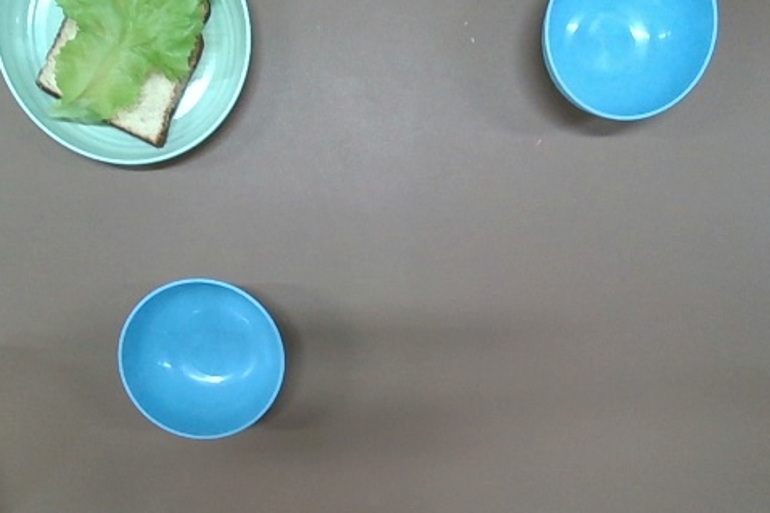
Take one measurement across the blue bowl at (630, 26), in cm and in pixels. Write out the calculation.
Physical span: about 12.9 cm
Edge pixels: (544, 27), (716, 27)
Span in the image = 716 - 544 = 172 px
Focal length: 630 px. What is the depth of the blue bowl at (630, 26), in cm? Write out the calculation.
Distance from the camera = focal length * physical span / span in the image = 630 * 12.9 / 172 = 47.2 cm
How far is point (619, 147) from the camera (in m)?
0.536
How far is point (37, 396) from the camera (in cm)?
56.0
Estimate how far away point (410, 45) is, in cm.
51.3
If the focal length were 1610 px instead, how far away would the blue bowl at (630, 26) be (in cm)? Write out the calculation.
Distance from the camera = focal length * physical span / span in the image = 1610 * 12.9 / 172 = 120.8 cm
